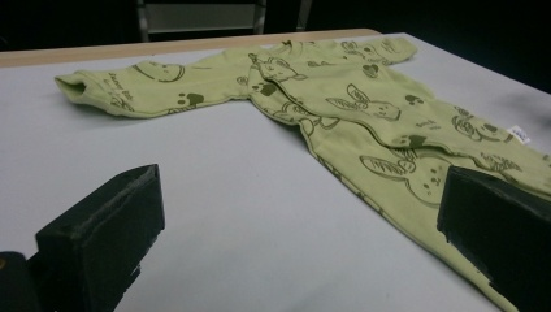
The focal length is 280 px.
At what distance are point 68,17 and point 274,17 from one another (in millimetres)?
1480

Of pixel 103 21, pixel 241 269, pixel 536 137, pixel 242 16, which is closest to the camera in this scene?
pixel 241 269

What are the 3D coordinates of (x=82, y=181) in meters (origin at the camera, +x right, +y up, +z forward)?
(-0.139, -0.018, 0.201)

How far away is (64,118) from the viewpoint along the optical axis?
24.9 centimetres

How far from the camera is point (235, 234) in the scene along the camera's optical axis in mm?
190

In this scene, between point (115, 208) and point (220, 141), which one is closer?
point (115, 208)

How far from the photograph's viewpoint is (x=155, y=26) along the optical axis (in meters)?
1.537

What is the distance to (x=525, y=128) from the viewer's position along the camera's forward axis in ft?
1.292

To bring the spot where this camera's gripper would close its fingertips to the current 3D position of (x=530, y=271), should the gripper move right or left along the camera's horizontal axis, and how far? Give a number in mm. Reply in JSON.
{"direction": "right", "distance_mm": 47}

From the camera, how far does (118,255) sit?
0.065 m

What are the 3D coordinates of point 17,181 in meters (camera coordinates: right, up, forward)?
(-0.177, -0.017, 0.192)

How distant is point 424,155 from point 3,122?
1.239 ft

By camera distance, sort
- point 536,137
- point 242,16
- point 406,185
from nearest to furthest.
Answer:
point 406,185
point 536,137
point 242,16

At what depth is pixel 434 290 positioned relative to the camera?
0.185 metres

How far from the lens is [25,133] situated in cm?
22.7

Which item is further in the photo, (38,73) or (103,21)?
(103,21)

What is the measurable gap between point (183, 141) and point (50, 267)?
0.675ft

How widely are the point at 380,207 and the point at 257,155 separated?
0.112 m

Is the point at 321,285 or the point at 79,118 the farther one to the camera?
the point at 79,118

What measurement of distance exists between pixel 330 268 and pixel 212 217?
8.7cm

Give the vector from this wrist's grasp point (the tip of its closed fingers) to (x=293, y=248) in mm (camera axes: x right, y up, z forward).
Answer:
(2, -55, 76)

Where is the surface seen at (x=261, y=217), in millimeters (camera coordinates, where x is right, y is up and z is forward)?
(-10, -44, 204)

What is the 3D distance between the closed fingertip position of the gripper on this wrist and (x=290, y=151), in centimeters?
15.3

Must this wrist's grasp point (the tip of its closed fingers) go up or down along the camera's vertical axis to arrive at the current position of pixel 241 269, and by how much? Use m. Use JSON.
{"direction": "down", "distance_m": 0.062}

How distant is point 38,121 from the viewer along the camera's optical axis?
24.0 cm

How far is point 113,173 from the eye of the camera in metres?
0.211

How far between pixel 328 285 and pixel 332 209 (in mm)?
61
